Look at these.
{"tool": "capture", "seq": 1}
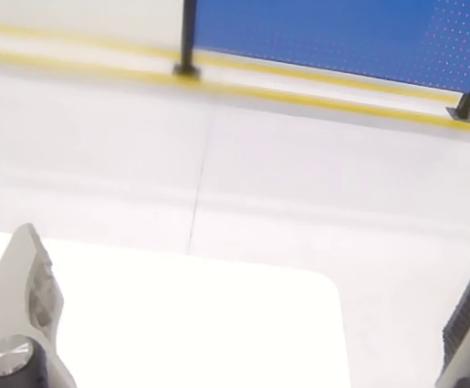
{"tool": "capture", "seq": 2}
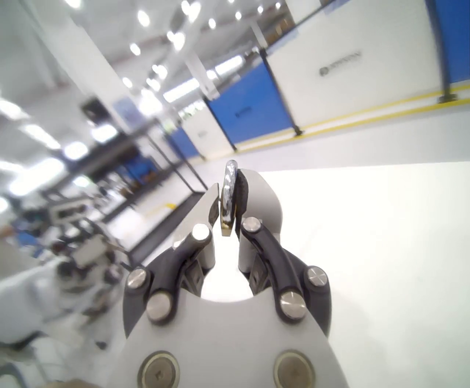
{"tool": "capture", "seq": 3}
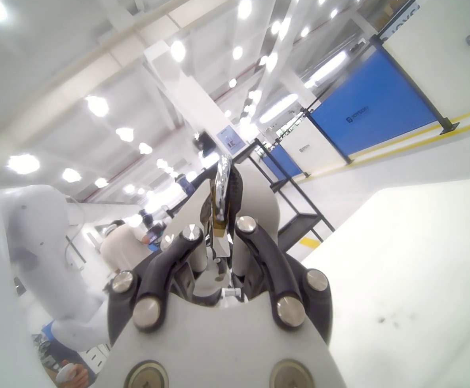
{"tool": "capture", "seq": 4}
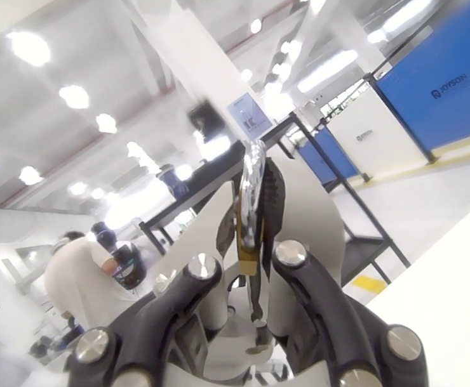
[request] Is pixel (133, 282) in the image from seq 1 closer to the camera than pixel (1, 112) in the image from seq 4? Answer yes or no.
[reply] Yes.
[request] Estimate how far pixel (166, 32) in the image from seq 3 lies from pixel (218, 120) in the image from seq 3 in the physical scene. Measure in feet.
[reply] 6.1ft.
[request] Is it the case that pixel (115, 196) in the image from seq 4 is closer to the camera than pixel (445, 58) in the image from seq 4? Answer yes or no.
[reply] No.
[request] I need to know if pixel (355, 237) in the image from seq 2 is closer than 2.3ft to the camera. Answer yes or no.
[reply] Yes.
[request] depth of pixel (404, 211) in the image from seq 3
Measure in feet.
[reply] 1.6ft.
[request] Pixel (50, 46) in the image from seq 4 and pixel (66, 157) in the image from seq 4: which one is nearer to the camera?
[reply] Pixel (50, 46) in the image from seq 4.
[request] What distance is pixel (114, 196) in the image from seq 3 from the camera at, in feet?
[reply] 21.5ft.
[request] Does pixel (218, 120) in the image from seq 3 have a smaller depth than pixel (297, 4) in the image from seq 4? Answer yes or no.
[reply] Yes.
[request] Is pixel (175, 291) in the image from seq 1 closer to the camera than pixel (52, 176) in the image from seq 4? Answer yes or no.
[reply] Yes.
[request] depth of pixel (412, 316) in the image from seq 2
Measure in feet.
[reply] 0.6ft.
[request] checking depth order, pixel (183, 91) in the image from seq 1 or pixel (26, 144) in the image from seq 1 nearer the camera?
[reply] Pixel (26, 144) in the image from seq 1.
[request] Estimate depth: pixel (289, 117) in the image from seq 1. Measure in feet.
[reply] 6.3ft.
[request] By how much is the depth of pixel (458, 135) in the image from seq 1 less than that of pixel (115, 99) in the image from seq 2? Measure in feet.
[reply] 5.0ft.
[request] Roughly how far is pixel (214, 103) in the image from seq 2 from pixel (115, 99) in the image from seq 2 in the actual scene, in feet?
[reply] 6.9ft.
